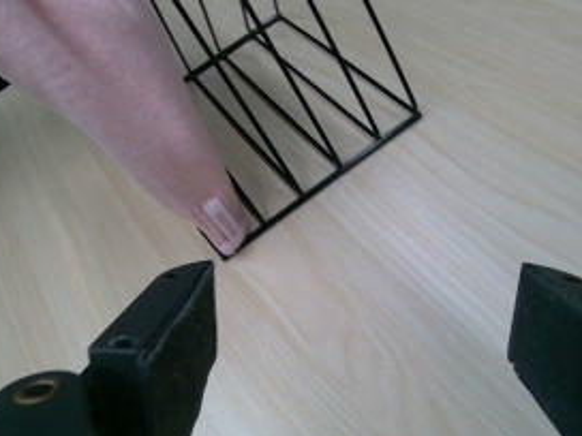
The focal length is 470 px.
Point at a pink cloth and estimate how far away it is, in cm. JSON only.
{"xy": [112, 118], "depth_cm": 21.0}
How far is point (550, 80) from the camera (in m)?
0.296
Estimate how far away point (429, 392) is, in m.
0.224
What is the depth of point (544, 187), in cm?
26.1
